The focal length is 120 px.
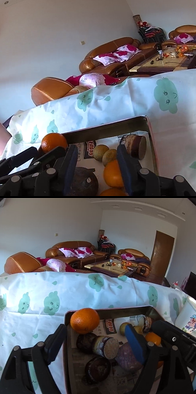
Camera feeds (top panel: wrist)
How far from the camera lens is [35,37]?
2.114 meters

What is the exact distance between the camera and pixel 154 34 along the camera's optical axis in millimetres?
3113

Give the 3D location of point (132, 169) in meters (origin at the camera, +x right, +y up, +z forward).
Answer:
(0.023, -0.046, 0.068)

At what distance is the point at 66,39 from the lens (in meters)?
2.501

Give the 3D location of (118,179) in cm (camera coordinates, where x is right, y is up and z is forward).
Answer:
(2.2, -8.5, 10.8)

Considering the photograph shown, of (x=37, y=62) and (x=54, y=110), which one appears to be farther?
(x=37, y=62)

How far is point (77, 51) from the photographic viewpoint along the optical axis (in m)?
2.689

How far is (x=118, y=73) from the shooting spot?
6.919ft

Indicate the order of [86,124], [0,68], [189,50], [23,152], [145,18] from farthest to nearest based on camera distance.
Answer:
1. [145,18]
2. [0,68]
3. [189,50]
4. [86,124]
5. [23,152]

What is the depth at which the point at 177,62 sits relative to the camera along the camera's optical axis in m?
1.246

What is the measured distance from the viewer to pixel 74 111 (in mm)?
284

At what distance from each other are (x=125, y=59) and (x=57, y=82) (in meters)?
1.624

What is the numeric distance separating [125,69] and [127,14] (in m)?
2.817

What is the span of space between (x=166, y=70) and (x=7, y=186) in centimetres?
144.5

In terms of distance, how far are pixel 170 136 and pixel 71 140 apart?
177 mm

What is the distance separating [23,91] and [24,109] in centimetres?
35.3

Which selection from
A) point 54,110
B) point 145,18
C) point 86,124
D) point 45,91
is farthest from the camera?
point 145,18

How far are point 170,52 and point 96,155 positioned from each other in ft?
6.585

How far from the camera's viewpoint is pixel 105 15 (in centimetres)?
302.1

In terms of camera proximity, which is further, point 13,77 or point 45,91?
point 13,77

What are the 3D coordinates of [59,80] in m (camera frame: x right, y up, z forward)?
(-0.427, 0.199, 1.330)

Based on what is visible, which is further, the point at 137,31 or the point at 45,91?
the point at 137,31

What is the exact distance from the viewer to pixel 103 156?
0.158 metres
